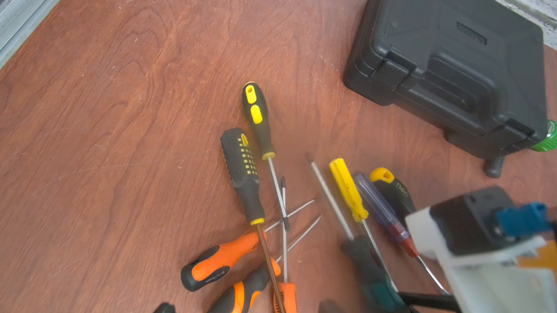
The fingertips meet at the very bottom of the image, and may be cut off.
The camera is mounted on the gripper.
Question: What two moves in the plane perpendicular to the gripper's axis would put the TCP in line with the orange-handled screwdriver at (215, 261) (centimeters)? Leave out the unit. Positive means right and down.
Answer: [-2.9, 5.4]

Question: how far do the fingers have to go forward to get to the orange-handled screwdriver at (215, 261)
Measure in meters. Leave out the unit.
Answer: 0.078

